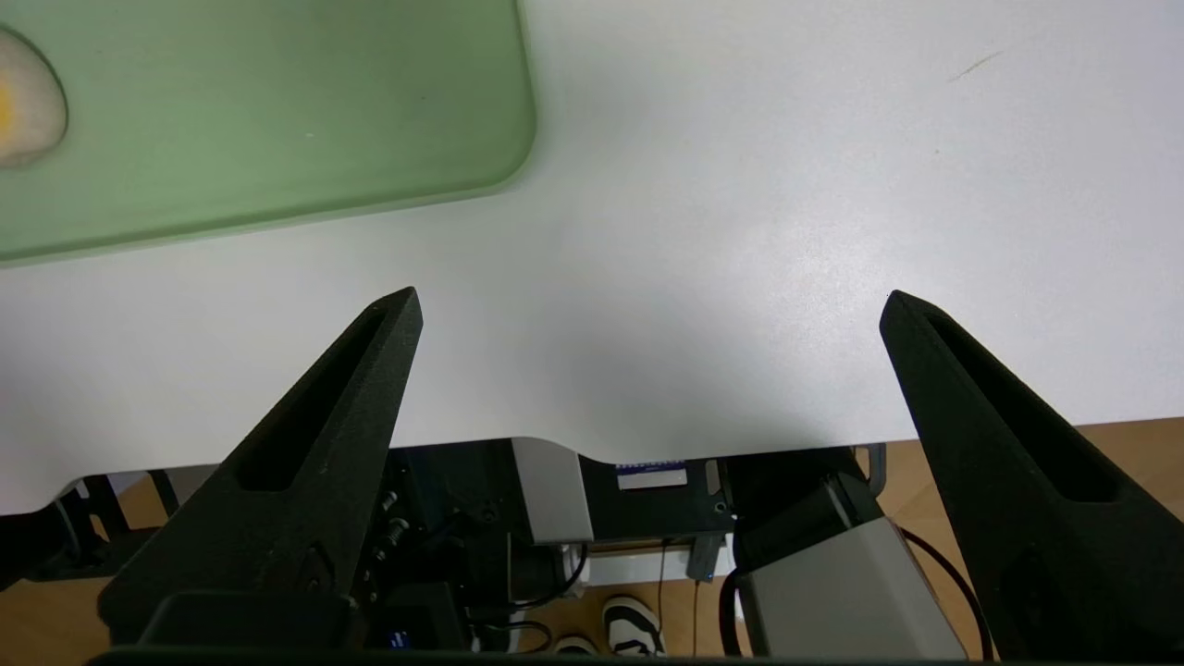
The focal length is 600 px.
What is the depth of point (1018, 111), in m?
0.272
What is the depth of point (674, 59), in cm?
28.1
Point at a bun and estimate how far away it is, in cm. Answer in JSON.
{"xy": [28, 111], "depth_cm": 29.5}
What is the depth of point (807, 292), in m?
0.310
